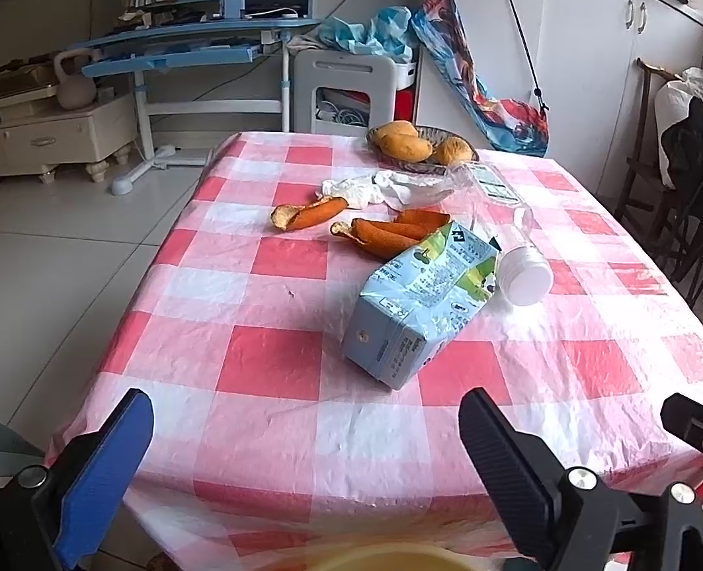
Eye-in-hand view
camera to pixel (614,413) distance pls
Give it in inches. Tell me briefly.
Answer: The distance between the lens and pixel (614,413) is 8.3 inches.
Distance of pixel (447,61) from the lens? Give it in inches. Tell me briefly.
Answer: Measured from the camera, pixel (447,61) is 44.3 inches away.
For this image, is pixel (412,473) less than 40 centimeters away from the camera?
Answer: yes
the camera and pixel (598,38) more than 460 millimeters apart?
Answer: yes
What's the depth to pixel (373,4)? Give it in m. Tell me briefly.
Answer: The estimated depth of pixel (373,4) from the camera is 1.246 meters.
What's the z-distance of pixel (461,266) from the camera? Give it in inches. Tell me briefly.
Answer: From the lens, pixel (461,266) is about 10.5 inches away.
